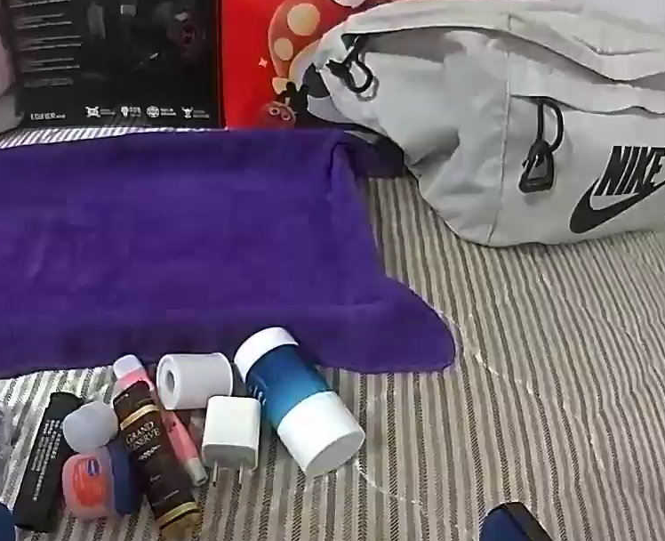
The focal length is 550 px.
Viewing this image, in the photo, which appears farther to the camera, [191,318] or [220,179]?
[220,179]

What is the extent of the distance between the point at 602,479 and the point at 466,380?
0.104m

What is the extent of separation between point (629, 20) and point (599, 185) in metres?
0.177

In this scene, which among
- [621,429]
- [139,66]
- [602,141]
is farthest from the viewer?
[139,66]

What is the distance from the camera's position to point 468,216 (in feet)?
1.318

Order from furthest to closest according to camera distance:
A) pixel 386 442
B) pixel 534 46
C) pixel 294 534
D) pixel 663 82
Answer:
pixel 663 82 → pixel 534 46 → pixel 386 442 → pixel 294 534

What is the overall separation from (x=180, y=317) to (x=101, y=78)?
31.5 centimetres

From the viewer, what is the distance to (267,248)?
0.378 metres

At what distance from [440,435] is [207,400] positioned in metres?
0.128

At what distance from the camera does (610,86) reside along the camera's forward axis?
0.384 metres

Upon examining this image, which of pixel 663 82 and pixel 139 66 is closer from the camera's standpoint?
pixel 663 82

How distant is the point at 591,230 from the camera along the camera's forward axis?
16.22 inches

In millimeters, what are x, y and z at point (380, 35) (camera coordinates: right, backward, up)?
(38, -370, 170)

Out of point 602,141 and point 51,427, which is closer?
point 51,427

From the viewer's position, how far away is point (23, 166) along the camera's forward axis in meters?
0.403

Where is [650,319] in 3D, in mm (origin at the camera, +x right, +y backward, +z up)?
(257, -386, -30)

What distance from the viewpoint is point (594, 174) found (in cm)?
37.8

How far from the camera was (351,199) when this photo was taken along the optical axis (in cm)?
38.5

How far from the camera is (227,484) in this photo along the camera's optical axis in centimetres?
25.2

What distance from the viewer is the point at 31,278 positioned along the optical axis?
336 millimetres

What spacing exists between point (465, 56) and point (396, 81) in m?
0.058

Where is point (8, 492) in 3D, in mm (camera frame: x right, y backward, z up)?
(-164, -227, -111)

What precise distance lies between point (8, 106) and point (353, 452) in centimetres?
48.2
